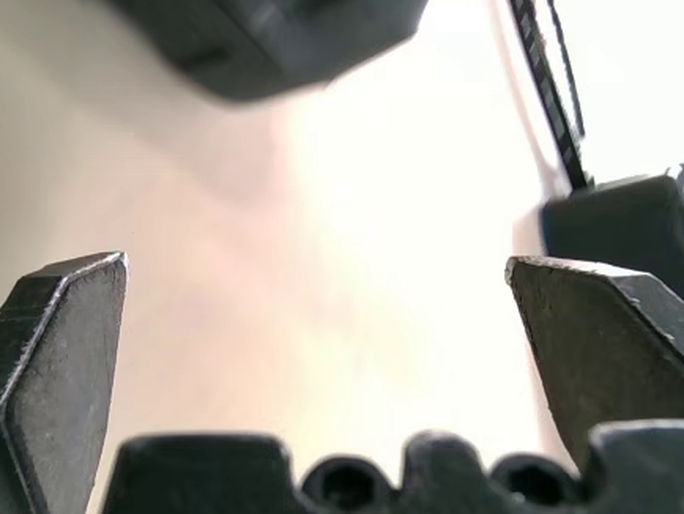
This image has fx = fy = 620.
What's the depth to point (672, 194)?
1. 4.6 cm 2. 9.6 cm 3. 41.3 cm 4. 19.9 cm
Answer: 3
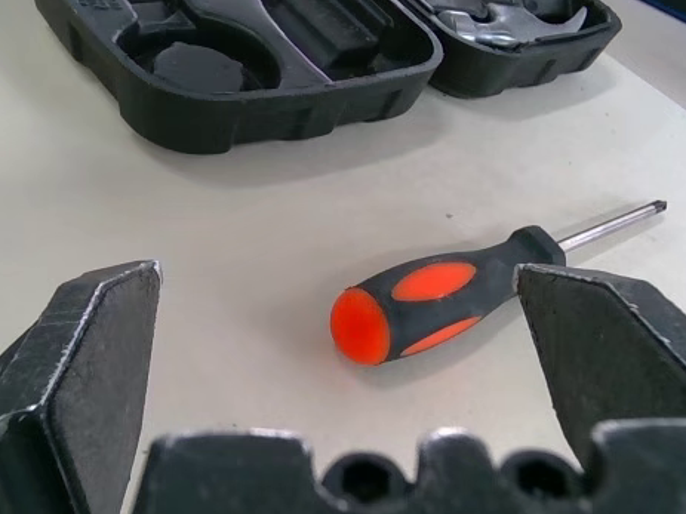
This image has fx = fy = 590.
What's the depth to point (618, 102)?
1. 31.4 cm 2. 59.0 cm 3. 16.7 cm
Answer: 1
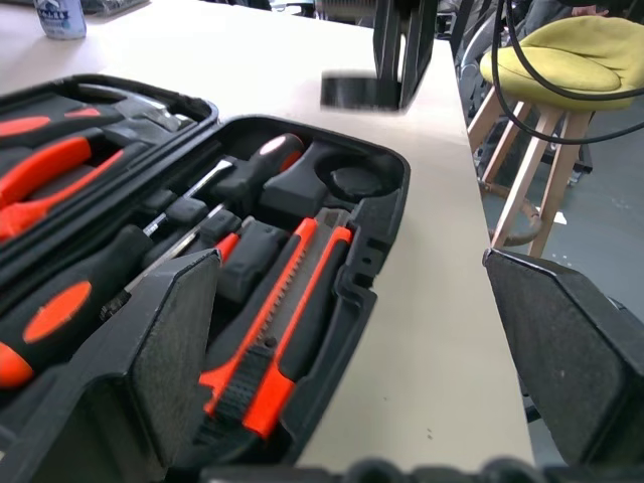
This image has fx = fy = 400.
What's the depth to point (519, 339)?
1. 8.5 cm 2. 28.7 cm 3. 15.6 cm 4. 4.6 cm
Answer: 1
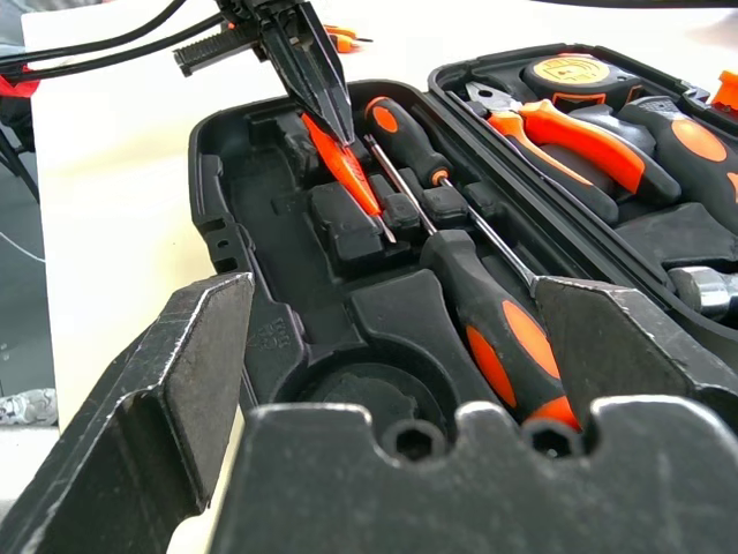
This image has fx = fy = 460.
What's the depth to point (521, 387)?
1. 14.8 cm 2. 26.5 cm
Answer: 1
